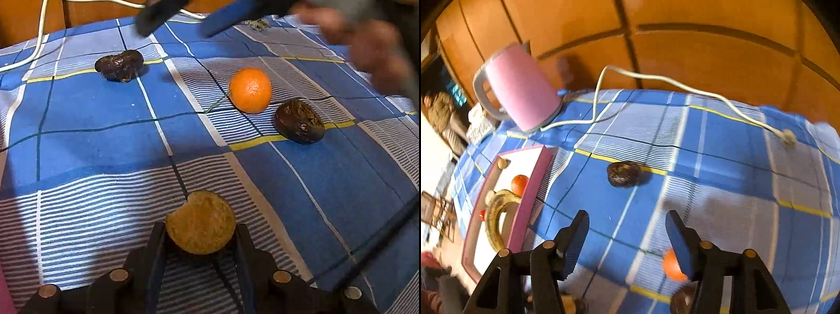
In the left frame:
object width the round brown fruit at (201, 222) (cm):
3.2
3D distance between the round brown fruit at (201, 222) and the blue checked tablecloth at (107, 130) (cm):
11.3
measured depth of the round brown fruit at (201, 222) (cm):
10.6
